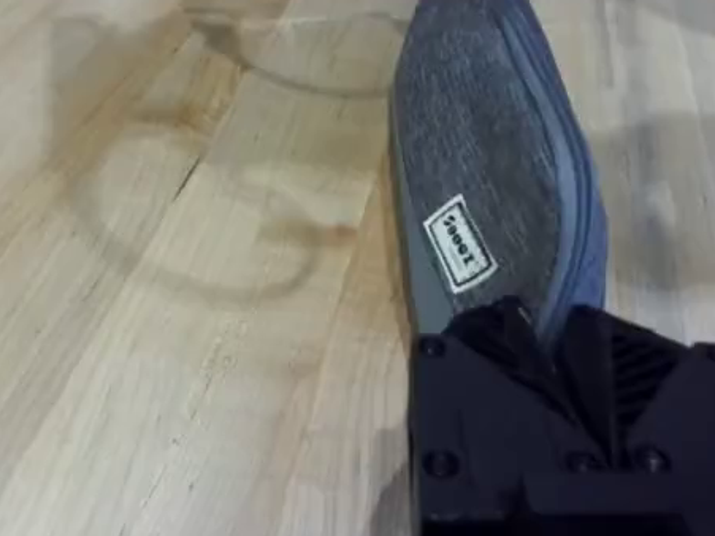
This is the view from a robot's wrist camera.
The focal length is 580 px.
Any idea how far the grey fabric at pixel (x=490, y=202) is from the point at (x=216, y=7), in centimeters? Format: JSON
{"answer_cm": 27.1}
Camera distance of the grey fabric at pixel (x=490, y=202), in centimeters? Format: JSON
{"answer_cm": 21.4}
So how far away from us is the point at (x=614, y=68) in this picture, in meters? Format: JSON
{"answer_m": 0.382}
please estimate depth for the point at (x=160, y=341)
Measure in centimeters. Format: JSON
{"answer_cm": 24.0}
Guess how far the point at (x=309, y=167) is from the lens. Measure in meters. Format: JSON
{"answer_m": 0.305}
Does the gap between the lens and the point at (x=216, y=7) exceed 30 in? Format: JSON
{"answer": false}
